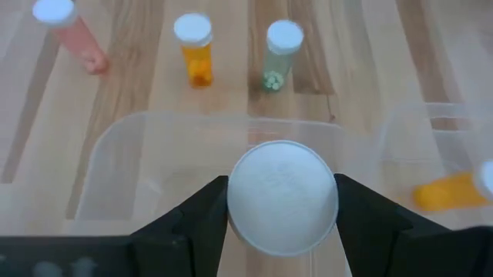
If the wrist rolled 180 degrees so the camera is upside down, would the small white cap seen at (285, 31) show up to the left or right of the bottle seen at (55, 12)?
Answer:
left
If I slice the image with a vertical cut through the gripper, which piece, right or left, would contain the bottle seen at (55, 12)?
Answer:
left
